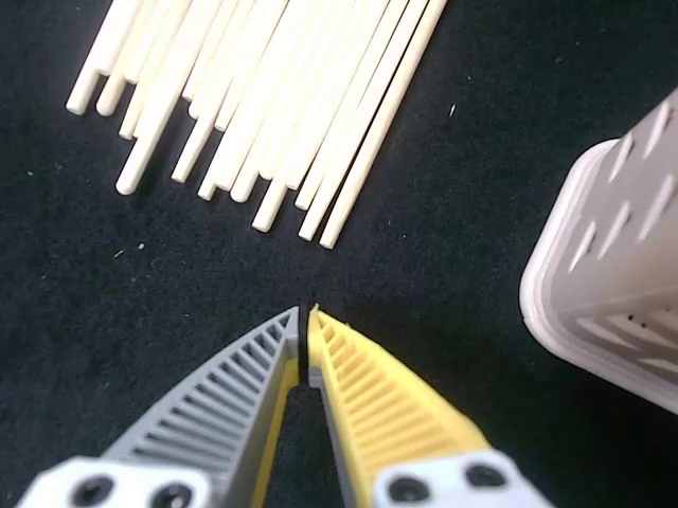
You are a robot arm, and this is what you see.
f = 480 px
| the spot at pixel column 296, row 58 to the chopsticks @ column 266, row 95 straight line (cm) | 1.7 |
| distance camera to the spot at pixel column 557, row 415 (cm) | 14.1 |
| the chopsticks @ column 266, row 95 range from camera (cm) | 16.6 |
| depth reading for the spot at pixel column 75, row 379 (cm) | 15.2 |
| spatial distance the spot at pixel column 242, row 397 to the spot at pixel column 299, row 433 (cm) | 5.4 |
| the spot at pixel column 242, row 397 camera depth (cm) | 9.9 |
| depth at the spot at pixel column 332, row 192 (cm) | 15.7 |
